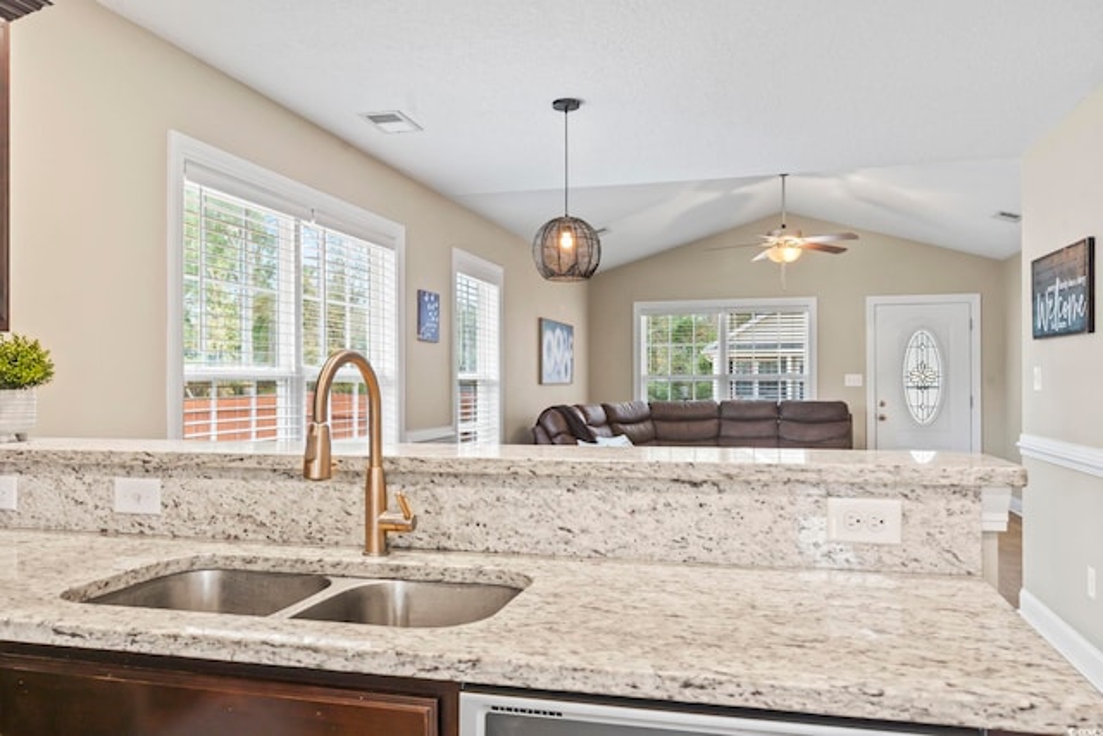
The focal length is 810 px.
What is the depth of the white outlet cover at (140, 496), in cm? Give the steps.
Edge pixels: (113, 496), (161, 496)
Actual size: about 10.3 cm
Size in pixels = 161 - 113 = 48 px
Distance = focal length * actual size / size in pixels = 810 * 10.3 / 48 = 173.8 cm
